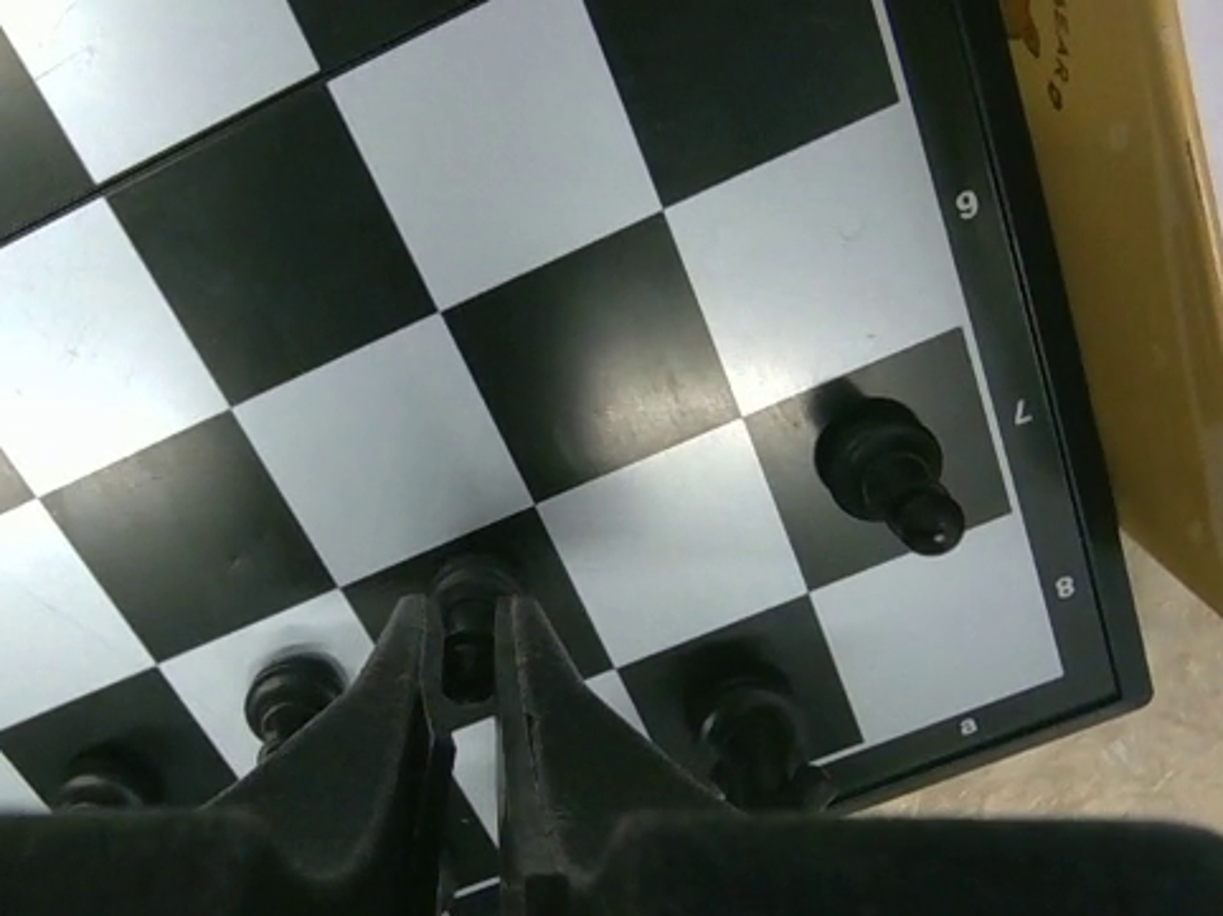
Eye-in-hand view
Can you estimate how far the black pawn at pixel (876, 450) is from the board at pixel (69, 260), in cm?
11.0 cm
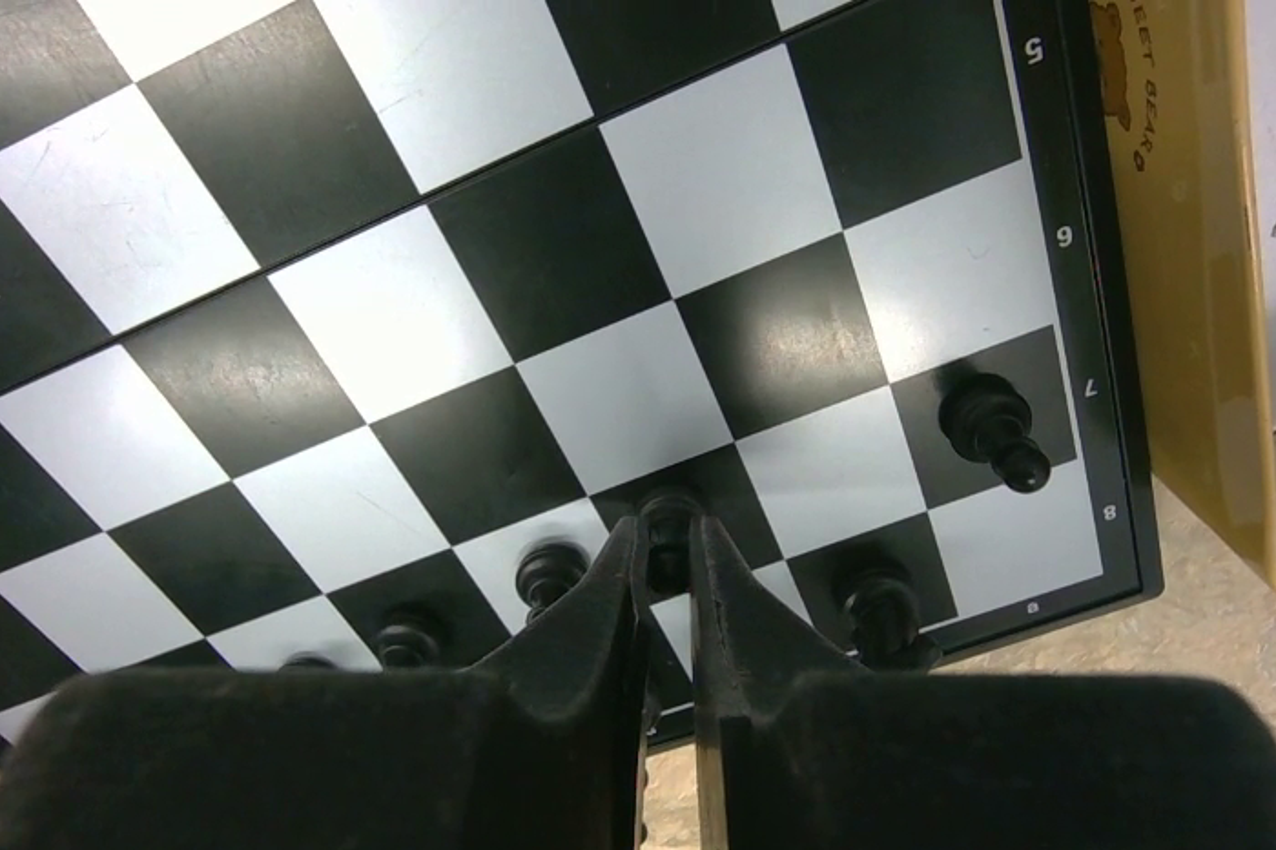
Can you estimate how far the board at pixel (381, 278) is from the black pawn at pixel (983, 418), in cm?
11.1 cm
